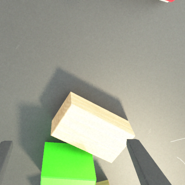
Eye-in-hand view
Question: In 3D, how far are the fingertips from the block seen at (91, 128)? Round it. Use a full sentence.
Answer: Measured at the fingertips, my distance to the block seen at (91, 128) is 6 cm.

